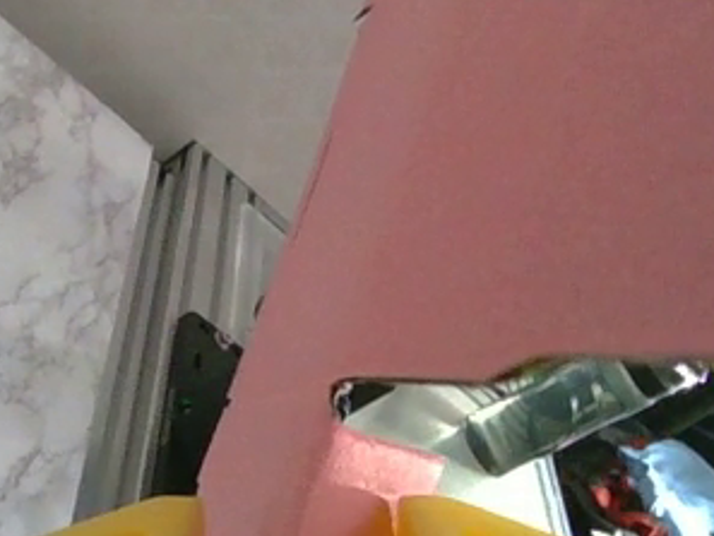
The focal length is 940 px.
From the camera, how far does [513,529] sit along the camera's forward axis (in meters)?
0.08

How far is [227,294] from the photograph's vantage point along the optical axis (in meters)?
0.75

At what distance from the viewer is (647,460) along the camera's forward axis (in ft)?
5.14

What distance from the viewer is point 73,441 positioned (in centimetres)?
52.8

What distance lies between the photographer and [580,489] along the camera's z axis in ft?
4.95

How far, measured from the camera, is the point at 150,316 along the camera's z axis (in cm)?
65.3

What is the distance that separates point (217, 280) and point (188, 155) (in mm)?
140

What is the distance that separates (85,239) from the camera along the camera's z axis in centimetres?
63.5

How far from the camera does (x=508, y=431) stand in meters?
0.98

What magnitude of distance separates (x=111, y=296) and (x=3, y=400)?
0.14 metres

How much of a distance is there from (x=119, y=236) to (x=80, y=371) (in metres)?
0.14

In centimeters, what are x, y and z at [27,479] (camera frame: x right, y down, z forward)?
(-17.4, 11.2, 48.6)

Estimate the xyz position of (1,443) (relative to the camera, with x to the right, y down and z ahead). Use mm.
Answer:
(-187, 92, 484)

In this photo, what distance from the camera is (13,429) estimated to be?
0.49m

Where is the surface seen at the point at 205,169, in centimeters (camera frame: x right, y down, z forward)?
(-13.5, -8.7, 82.8)
